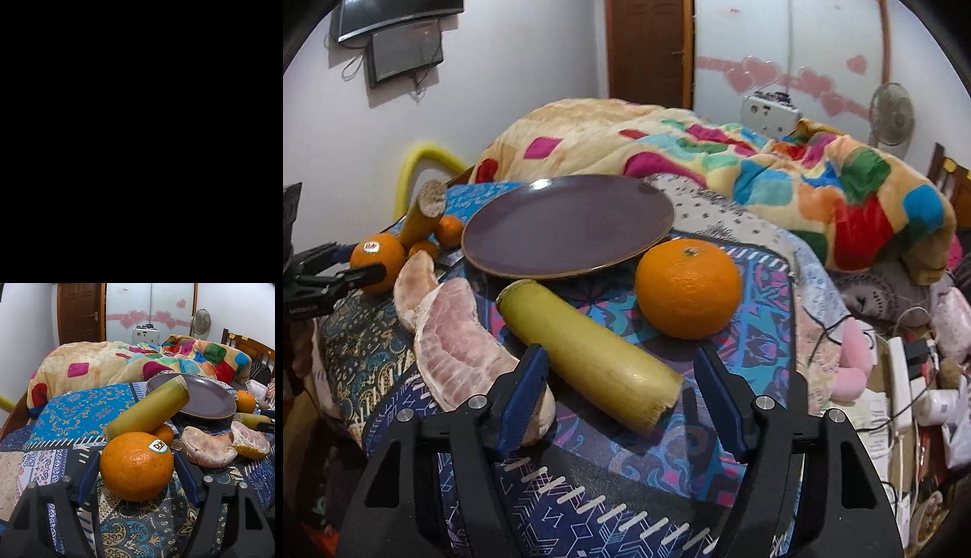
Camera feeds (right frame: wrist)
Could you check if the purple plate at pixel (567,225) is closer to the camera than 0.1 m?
no
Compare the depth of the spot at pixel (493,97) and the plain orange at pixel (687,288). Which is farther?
spot at pixel (493,97)
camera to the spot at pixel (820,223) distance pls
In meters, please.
0.355
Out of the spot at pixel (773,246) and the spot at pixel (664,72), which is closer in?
spot at pixel (773,246)
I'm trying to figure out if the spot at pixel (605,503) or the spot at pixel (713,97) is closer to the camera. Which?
spot at pixel (605,503)
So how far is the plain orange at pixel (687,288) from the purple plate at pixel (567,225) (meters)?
0.146
